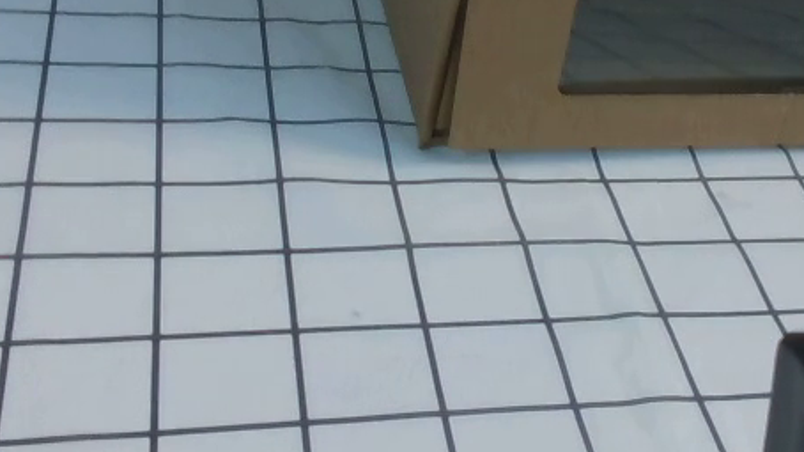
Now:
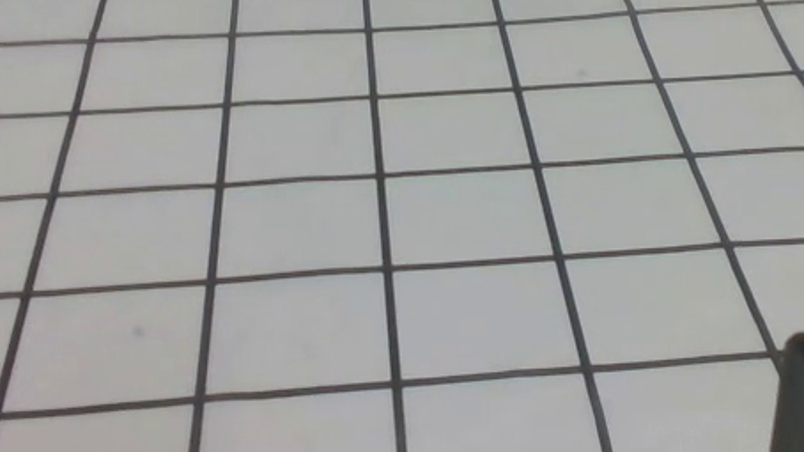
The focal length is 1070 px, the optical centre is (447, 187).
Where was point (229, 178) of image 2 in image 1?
[2, 437]
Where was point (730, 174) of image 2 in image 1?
[478, 436]
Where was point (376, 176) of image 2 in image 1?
[149, 434]
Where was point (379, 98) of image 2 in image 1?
[162, 340]
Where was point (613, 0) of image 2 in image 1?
[393, 230]
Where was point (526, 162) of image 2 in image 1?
[296, 418]
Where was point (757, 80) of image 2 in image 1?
[511, 328]
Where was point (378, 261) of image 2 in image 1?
out of view
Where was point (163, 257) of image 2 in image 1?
out of view
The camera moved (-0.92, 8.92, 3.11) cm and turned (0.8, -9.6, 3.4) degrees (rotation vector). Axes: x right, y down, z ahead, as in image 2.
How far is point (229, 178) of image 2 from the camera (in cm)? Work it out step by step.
In image 1: (2, 437)
Lens distortion: small
Without the rotation = (2, 437) rotated by (-0.8, 9.6, -3.4) degrees = (214, 459)
Parallax in y = 459 − 178 = 281 px
Pixels from centre = 459 − 187 = 272 px
Depth = (focal length × move down − pixels from centre × move ahead) ÷ parallax = (1070 × 8.92 − 272 × 3.11) ÷ 281 = (9544.4 − 845.92) ÷ 281 = 8698.48 ÷ 281 = 31.0 cm
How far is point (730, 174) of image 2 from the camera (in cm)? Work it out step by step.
In image 1: (478, 436)
Lens distortion: small
Without the rotation = (478, 436) rotated by (-0.8, 9.6, -3.4) degrees = (676, 449)
Parallax in y = 449 − 174 = 275 px
Pixels from centre = 449 − 187 = 262 px
Depth = (focal length × move down − pixels from centre × move ahead) ÷ parallax = (1070 × 8.92 − 262 × 3.11) ÷ 275 = (9544.4 − 814.82) ÷ 275 = 8729.58 ÷ 275 = 31.7 cm
